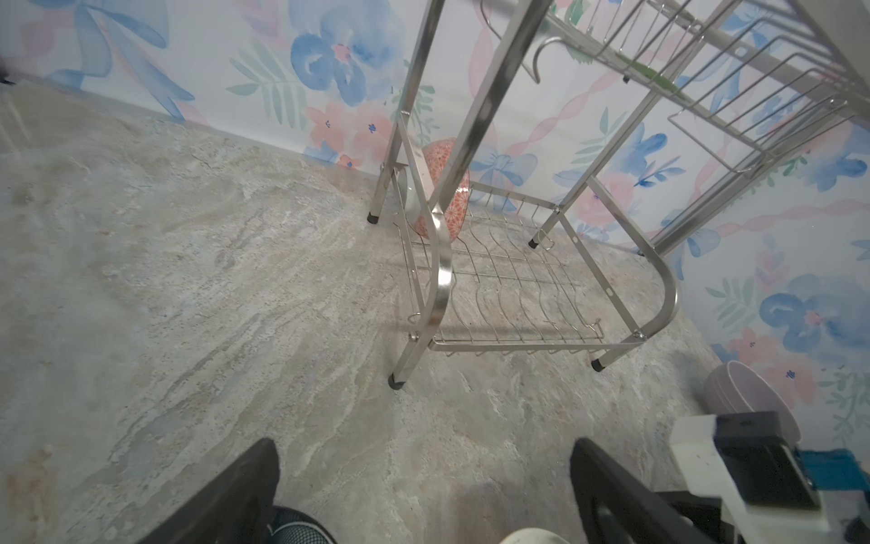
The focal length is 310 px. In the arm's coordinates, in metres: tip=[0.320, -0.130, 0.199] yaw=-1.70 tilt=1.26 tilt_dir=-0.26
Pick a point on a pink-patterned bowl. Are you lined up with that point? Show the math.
Pink-patterned bowl: at (436, 152)
Going straight down, the gripper lands at: (328, 536)
Offset right in the image ~ 0.024 m
Offset up in the image ~ 0.271 m
Image right, in the arm's axes = (cos(yaw), sin(yaw)) = (cos(-1.70), sin(-1.70)) = (-0.129, -0.992)
Image up, in the arm's axes = (-sin(yaw), cos(yaw)) = (0.992, -0.129)
Move = offset right * image right + offset up * image up = 0.024 * (-0.129, -0.992) + 0.271 * (0.992, -0.129) = (0.266, -0.059) m
Goal = tip + move = (0.320, -0.130) + (0.266, -0.059) = (0.586, -0.189) m
Length of the move = sqrt(0.266**2 + (-0.059)**2) = 0.272 m
Lined up (within 0.02 m)? 0.272 >= 0.02, so no
